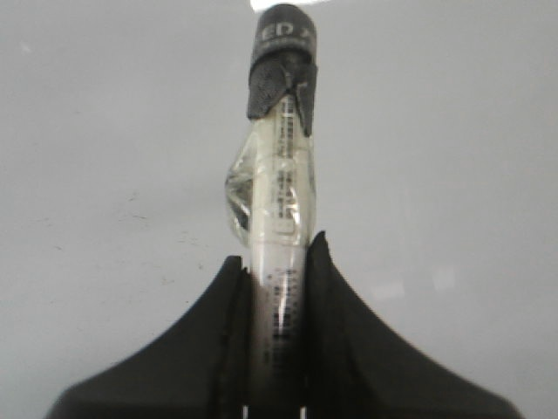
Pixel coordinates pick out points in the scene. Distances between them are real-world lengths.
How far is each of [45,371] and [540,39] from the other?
1.337 ft

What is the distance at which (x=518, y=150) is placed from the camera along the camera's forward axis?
0.295 m

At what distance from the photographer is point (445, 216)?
1.007 feet

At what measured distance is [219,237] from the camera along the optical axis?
29.3cm

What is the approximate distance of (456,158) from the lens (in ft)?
0.958

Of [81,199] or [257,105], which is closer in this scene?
[257,105]

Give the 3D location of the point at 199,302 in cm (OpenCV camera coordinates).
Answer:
(-1.7, 2.4, 9.3)

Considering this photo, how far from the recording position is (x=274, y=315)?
0.106m

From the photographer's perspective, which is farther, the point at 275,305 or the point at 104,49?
the point at 104,49

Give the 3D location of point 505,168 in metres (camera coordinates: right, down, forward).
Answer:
(0.156, -0.015, 0.299)

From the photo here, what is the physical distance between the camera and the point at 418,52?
0.264 meters

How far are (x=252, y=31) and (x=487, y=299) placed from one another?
26.7cm

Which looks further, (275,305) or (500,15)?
(500,15)

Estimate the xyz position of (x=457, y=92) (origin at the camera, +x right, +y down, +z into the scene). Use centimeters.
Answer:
(11.4, -6.2, 27.6)

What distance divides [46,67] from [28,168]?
6.3 centimetres

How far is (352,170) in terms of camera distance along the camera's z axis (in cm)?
28.7

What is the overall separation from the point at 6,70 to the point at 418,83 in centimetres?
24.3

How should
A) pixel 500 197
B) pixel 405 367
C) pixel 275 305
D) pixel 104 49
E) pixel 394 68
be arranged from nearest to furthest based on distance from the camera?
pixel 405 367
pixel 275 305
pixel 104 49
pixel 394 68
pixel 500 197

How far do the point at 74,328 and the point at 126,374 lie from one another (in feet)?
0.926

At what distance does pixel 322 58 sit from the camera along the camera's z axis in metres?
0.259

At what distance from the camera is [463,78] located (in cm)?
27.3

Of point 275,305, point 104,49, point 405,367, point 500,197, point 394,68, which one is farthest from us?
point 500,197

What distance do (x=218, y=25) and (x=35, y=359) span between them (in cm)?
26.7
